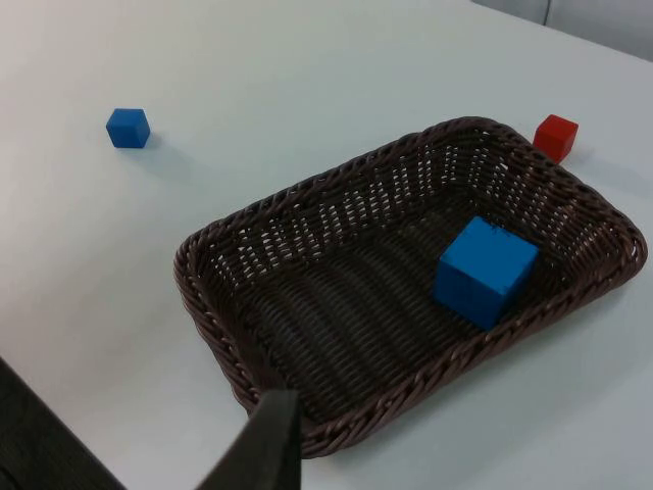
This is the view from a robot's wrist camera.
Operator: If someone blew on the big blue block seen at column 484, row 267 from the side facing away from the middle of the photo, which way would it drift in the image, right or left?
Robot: left
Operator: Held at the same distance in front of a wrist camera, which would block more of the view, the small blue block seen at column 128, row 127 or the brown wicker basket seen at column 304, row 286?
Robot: the brown wicker basket
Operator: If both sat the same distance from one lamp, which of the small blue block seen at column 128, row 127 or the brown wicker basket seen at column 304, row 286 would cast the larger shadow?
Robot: the brown wicker basket
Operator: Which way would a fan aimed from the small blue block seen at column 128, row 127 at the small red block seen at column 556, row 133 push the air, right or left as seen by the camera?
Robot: right
